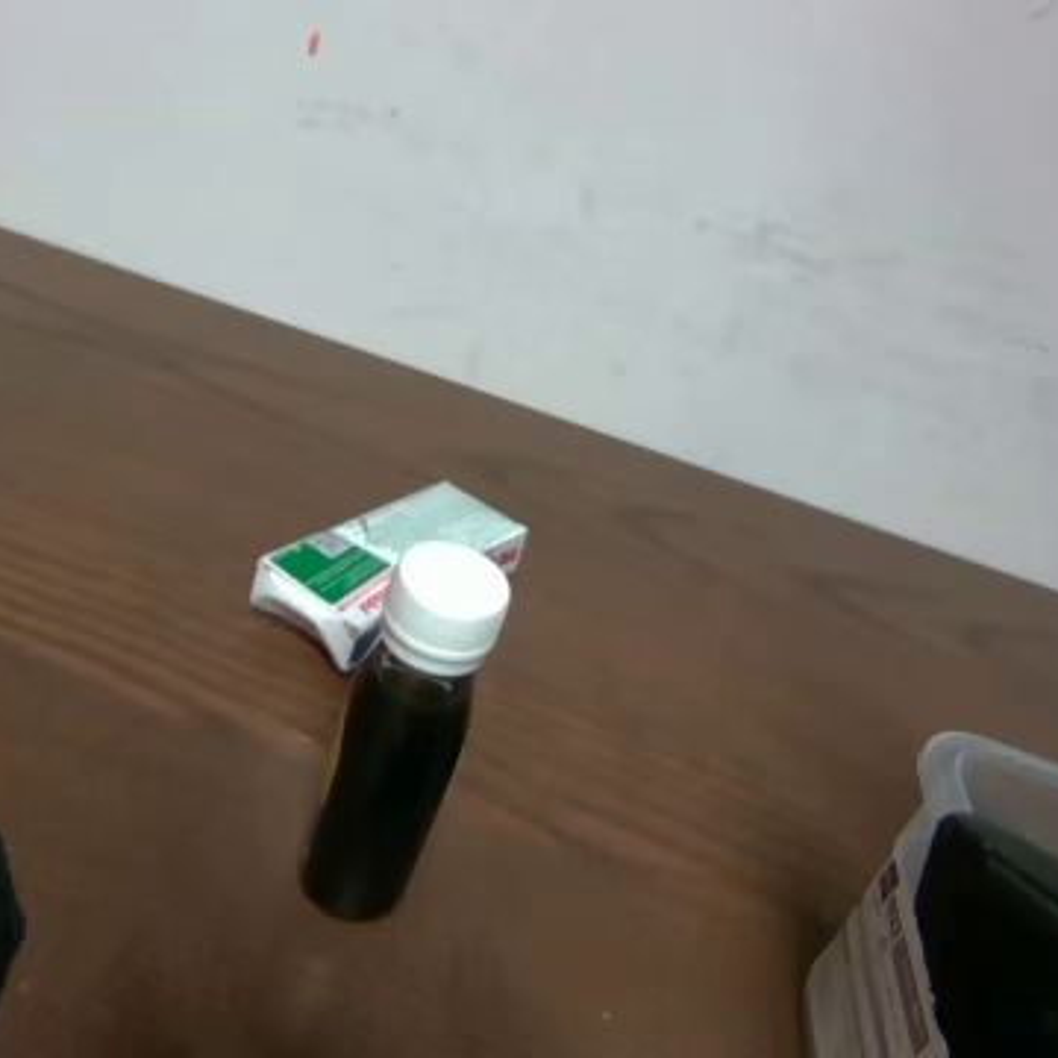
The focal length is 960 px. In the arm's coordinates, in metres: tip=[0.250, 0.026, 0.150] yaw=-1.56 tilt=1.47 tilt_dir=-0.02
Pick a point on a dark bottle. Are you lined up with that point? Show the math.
Dark bottle: pixel (448, 598)
Where the gripper would land, going straight down: below the picture
Error right in the picture: about 0.018 m
Error up in the picture: about 0.125 m
Picture right, in the arm's axes = (cos(yaw), sin(yaw)) = (cos(-1.56), sin(-1.56)) = (0.011, -1.000)
Picture up, in the arm's axes = (-sin(yaw), cos(yaw)) = (1.000, 0.011)
Move = error right * picture right + error up * picture up = 0.018 * (0.011, -1.000) + 0.125 * (1.000, 0.011) = (0.125, -0.017) m
Goal = tip + move = (0.250, 0.026) + (0.125, -0.017) = (0.375, 0.009) m
Distance to move = sqrt(0.125^2 + (-0.017)^2) = 0.126 m
Lined up (within 0.02 m)? 0.126 >= 0.02, so no
